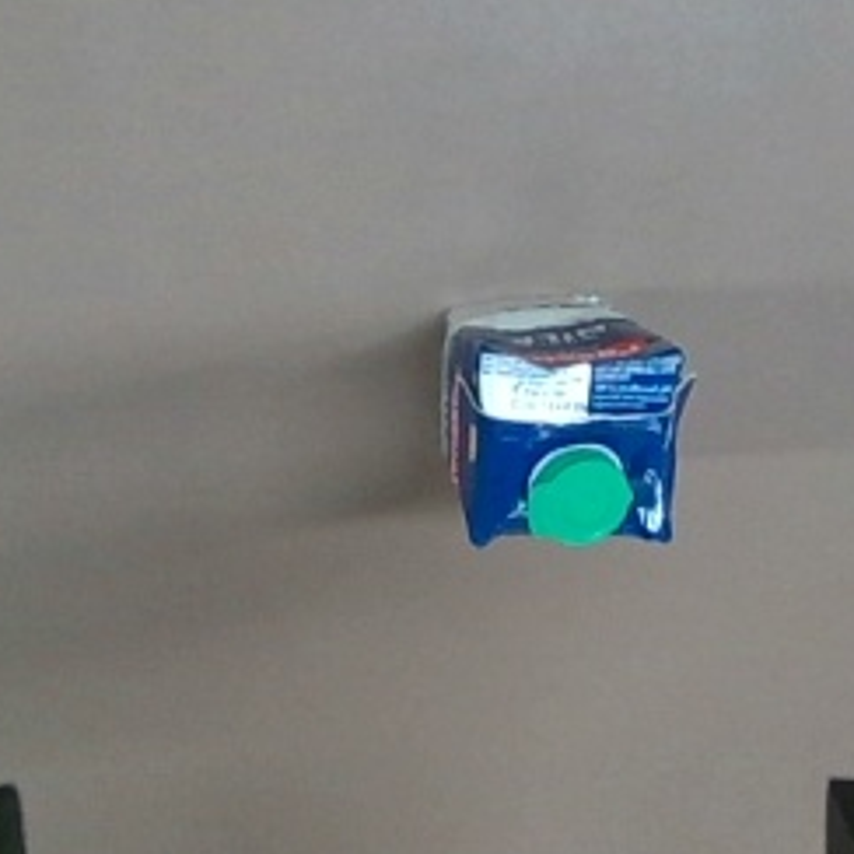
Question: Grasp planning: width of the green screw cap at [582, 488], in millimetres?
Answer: 33 millimetres

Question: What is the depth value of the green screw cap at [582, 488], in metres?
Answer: 0.435 metres

